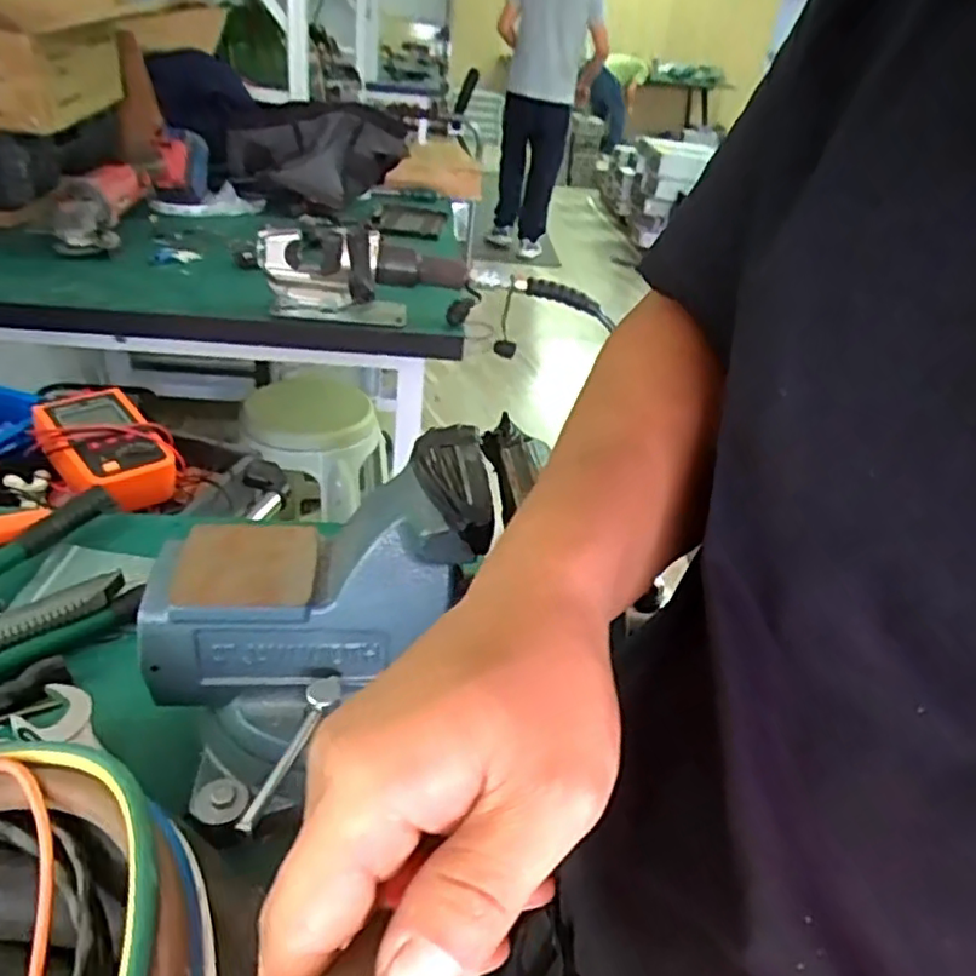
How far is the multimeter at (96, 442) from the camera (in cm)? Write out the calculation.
Endpoints: (40, 449), (176, 450)
True size: about 16.3 cm
Size in the image = sqrt((176 - 40)^2 + (450 - 449)^2) = 136 px
Focal length: about 770 px
Depth = focal length * true size / size in the image = 770 * 16.3 / 136 = 92.3 cm
